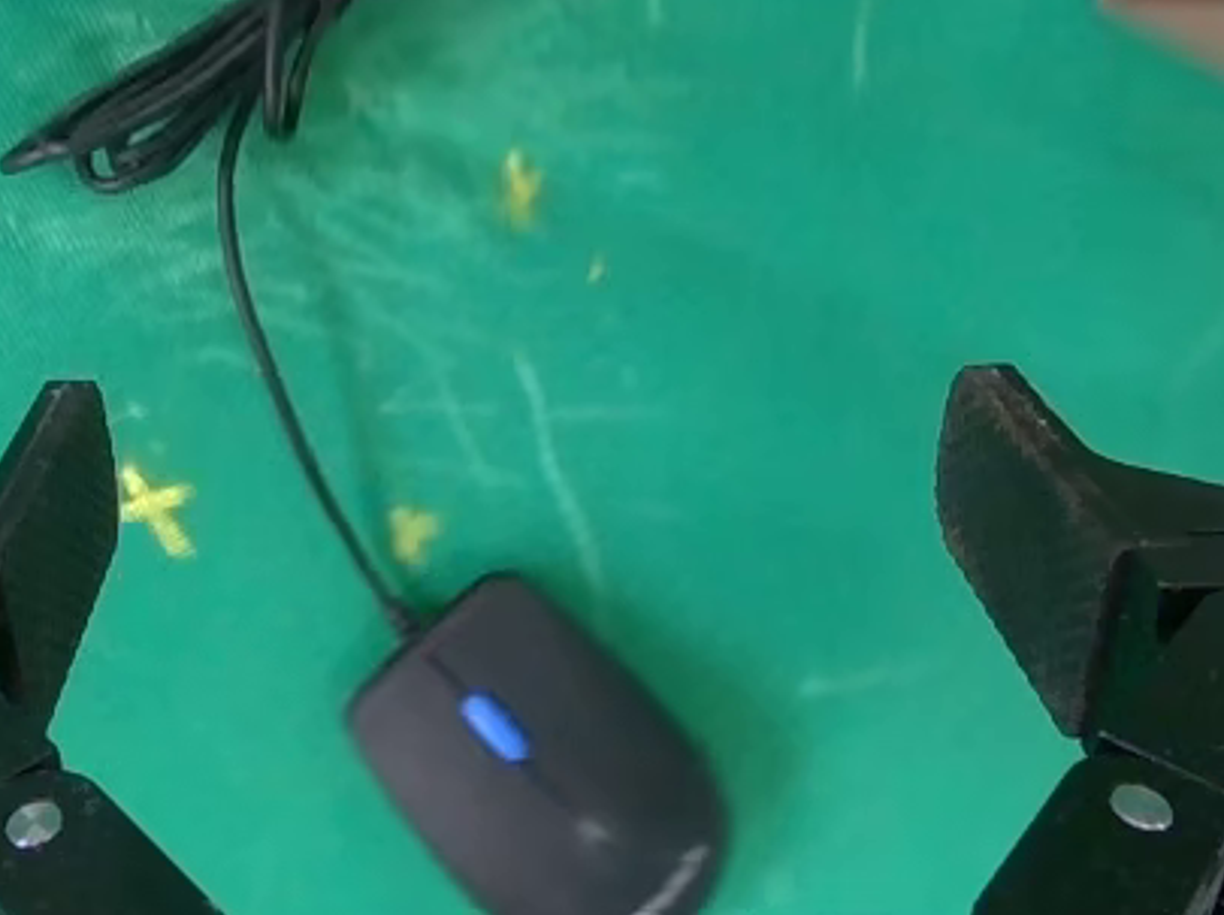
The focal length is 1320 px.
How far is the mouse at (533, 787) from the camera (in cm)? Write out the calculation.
True size ~ 6.1 cm
Endpoints: (444, 864), (648, 689)
Apparent size = sqrt((648 - 444)**2 + (864 - 689)**2) = 269 px
Depth = focal length * true size / apparent size = 1320 * 6.1 / 269 = 29.9 cm
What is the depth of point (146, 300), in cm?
25.5
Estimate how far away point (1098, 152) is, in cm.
33.4
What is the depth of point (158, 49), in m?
0.243
